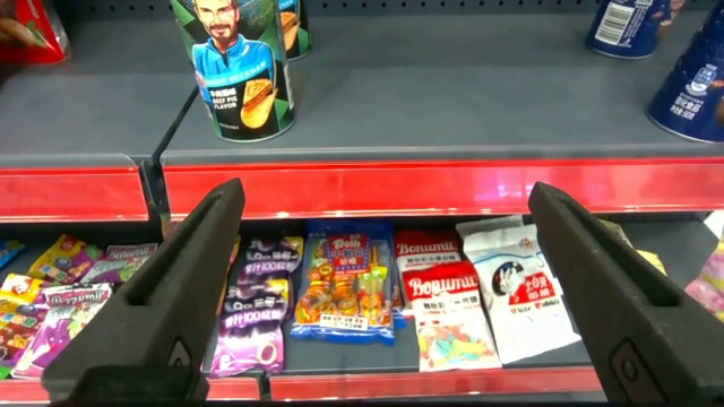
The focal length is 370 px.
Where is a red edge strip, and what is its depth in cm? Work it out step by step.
Position in the image: (49, 193)
Endpoints: (73, 168), (74, 220)
Size in the image = sqrt((74 - 73)^2 + (220 - 168)^2) = 52 px
Real size ≈ 4.0 cm
Depth = focal length * real size / size in the image = 370 * 4.0 / 52 = 28.5 cm
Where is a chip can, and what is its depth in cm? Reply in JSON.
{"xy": [230, 27], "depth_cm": 22.0}
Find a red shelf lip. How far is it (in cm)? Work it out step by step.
Position in the image: (471, 187)
Endpoints: (443, 161), (444, 214)
Size in the image = sqrt((444 - 443)^2 + (214 - 161)^2) = 53 px
Real size ≈ 3.9 cm
Depth = focal length * real size / size in the image = 370 * 3.9 / 53 = 27.2 cm
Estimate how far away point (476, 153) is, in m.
0.263
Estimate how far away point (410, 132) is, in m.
0.281
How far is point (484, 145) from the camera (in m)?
0.268
